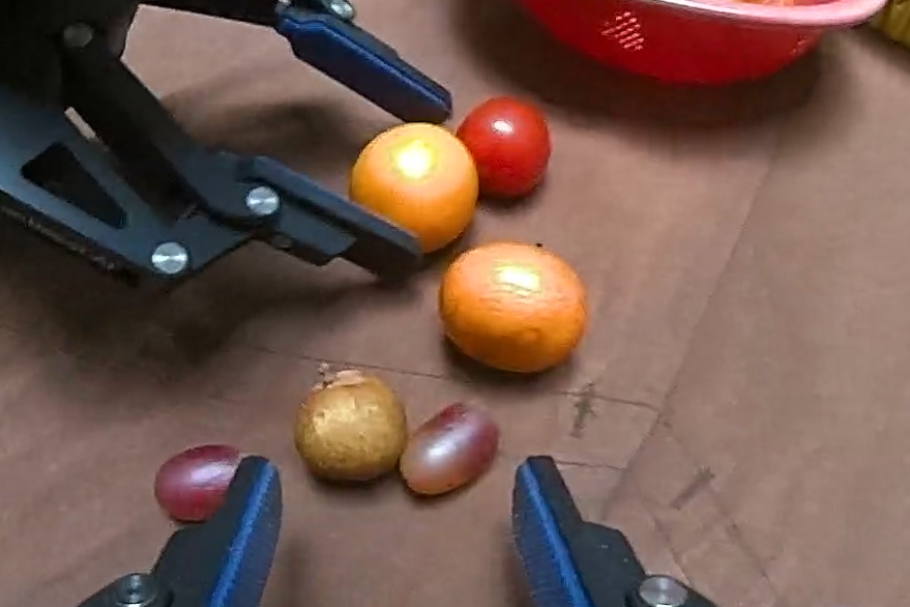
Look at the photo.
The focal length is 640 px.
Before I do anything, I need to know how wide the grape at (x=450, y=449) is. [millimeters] 18
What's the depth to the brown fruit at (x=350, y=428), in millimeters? 139
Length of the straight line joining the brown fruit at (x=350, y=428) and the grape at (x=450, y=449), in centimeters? 2.4
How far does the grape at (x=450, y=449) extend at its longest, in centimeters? 2.6
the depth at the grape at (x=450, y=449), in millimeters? 144
